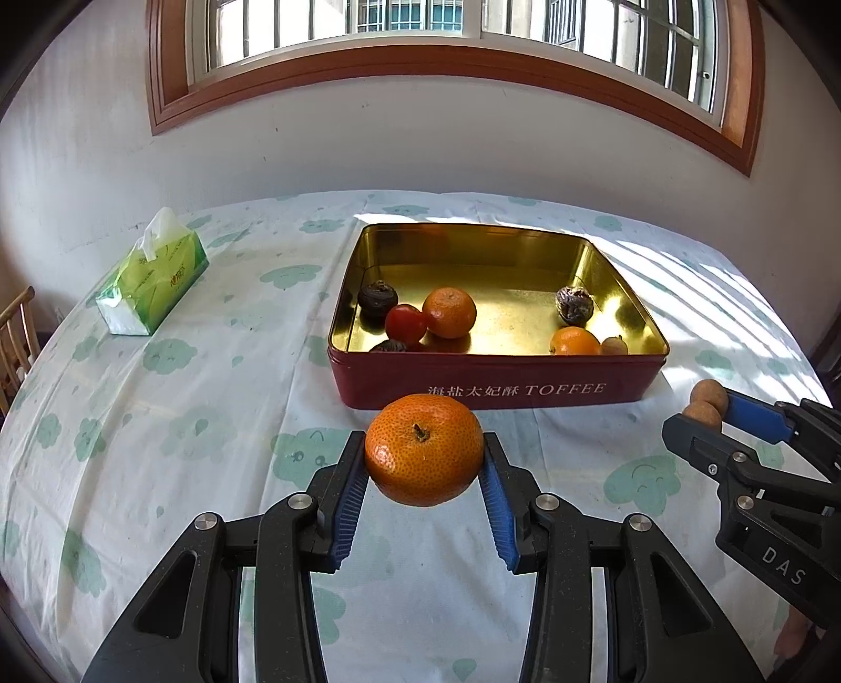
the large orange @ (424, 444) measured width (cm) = 3.9
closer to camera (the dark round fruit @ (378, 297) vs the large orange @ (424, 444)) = large orange
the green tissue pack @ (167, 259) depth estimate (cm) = 26.9
